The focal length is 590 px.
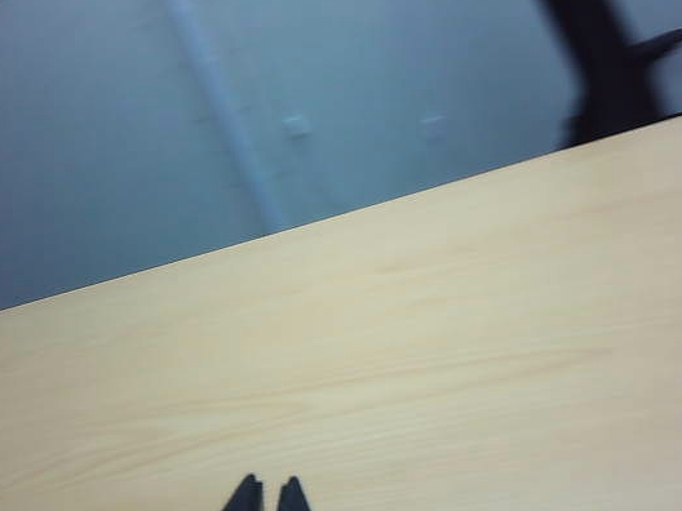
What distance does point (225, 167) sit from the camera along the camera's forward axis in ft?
7.296

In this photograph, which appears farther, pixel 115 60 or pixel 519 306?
pixel 115 60

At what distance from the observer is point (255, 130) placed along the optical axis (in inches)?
84.69

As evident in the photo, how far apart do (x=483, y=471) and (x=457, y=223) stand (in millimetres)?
352

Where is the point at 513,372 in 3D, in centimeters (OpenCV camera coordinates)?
(11.1, 7.6, 38.0)

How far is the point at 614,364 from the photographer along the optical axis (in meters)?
0.358

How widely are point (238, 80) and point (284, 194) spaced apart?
0.438 meters

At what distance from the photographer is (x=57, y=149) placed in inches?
88.37

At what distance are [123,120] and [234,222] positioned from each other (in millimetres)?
549

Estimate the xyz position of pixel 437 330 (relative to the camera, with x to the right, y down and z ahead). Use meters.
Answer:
(0.075, 0.059, 0.454)

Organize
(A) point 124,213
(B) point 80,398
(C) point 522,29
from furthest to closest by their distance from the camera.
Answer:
(A) point 124,213, (C) point 522,29, (B) point 80,398

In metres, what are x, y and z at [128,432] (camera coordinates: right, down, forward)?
(-0.170, 0.142, 0.465)

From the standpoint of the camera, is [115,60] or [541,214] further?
[115,60]

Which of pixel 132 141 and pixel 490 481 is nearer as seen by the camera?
pixel 490 481

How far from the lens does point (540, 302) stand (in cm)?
44.4

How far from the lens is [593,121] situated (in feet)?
4.422

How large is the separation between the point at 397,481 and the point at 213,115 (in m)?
1.986

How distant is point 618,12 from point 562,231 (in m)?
0.939

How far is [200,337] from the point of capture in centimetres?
58.1

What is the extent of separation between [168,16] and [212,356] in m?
1.790

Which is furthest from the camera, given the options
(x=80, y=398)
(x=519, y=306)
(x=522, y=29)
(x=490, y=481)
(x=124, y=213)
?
(x=124, y=213)

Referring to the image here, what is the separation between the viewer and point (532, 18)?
6.189 ft

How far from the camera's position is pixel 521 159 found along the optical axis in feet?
6.786
